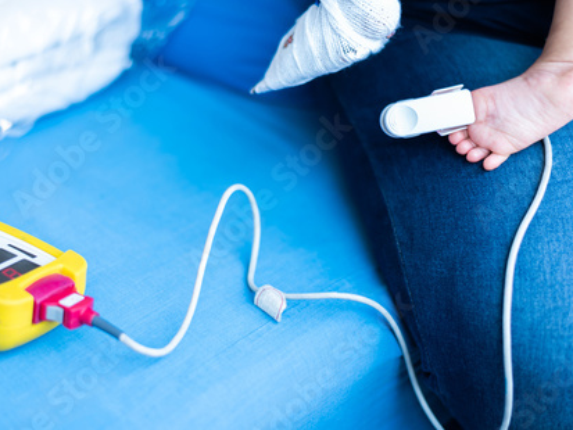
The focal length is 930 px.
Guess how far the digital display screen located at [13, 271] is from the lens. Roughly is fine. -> 54 cm
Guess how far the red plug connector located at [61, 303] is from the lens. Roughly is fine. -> 53 cm
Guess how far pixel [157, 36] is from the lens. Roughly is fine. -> 76 cm
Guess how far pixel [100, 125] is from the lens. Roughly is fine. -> 75 cm
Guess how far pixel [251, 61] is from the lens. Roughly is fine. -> 77 cm
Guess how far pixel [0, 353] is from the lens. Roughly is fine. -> 55 cm
